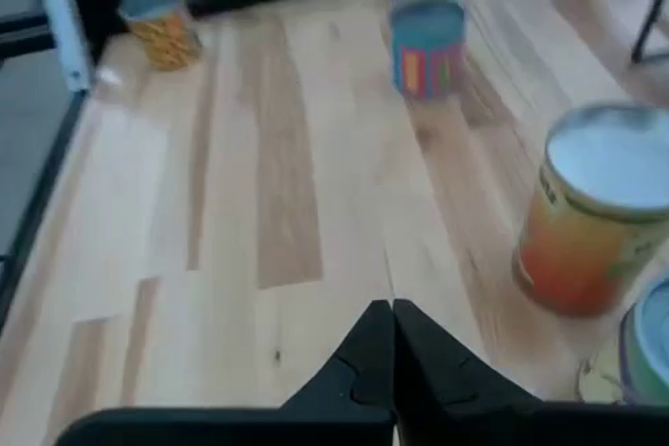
The gap from the gripper tips to the yellow patterned can seen at (626, 176) is around 0.147m.
The side-to-side move that centers the gripper on the blue-topped can seen at (427, 22) is 0.057m right.
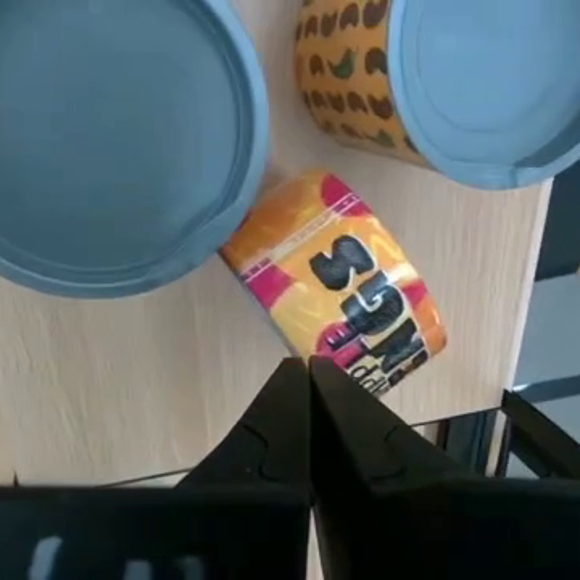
The gap from the gripper tips to the small orange-and-pink can seen at (313, 252) is around 0.028m.
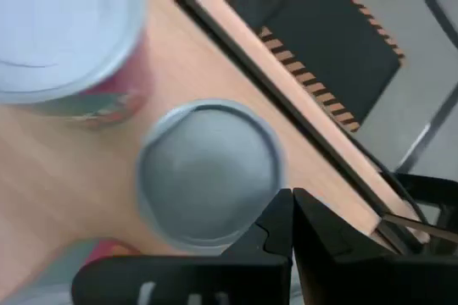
The gap from the gripper tips to the can seen at (70, 73) is around 0.083m.
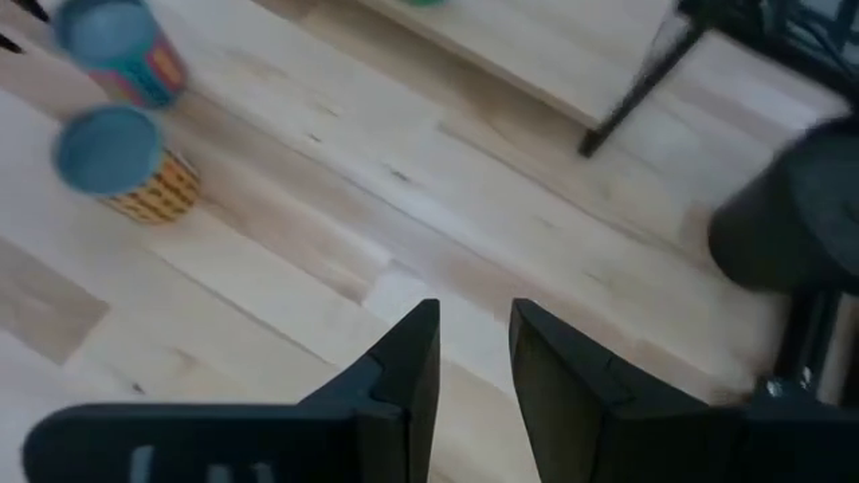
The gap from the gripper tips to the blue-topped can seen at (112, 38) is around 0.339m.
